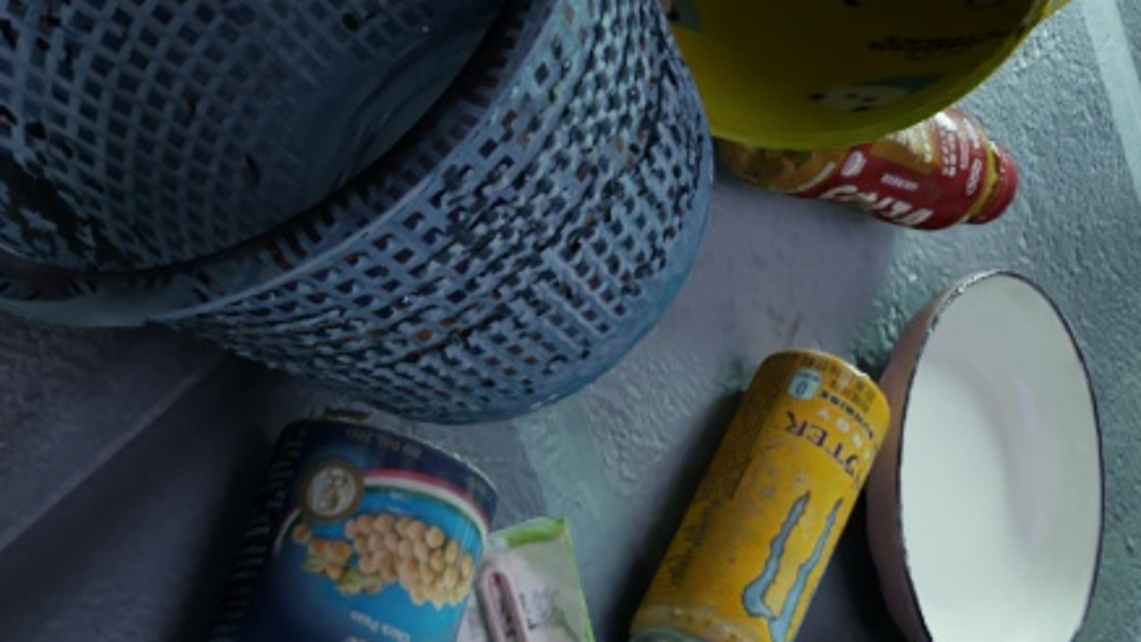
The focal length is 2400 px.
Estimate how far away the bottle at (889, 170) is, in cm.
102.5
